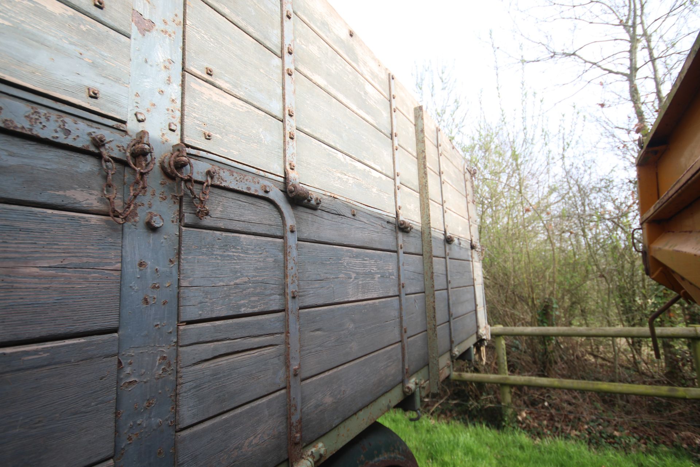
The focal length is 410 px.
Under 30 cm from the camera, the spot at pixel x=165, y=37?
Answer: No
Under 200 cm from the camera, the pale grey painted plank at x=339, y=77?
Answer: Yes
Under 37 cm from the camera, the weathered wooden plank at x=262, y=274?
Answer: No
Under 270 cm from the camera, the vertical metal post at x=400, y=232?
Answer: Yes
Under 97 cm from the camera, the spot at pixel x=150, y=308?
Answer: Yes
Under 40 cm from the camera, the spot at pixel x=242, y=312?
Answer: No
